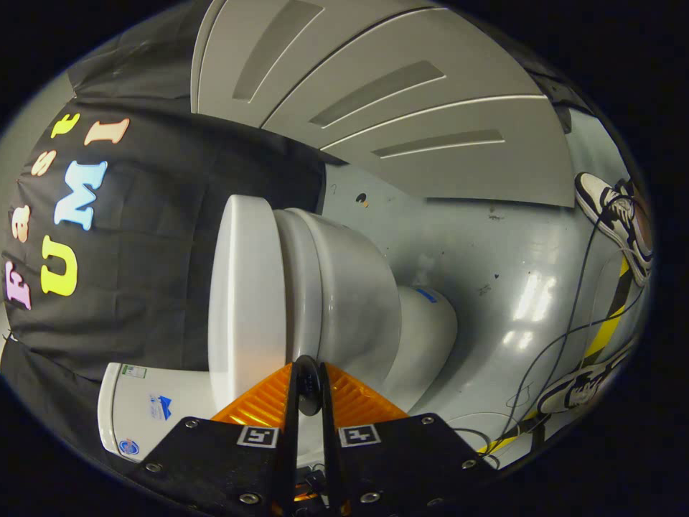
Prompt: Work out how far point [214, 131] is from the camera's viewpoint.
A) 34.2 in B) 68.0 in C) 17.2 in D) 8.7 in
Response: A

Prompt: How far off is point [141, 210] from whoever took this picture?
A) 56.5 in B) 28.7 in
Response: B

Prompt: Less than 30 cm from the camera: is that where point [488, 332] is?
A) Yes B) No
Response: B

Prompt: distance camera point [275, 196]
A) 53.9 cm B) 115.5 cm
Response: B

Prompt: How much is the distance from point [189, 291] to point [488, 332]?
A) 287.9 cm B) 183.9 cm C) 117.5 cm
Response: C

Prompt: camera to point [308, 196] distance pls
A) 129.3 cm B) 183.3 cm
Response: A

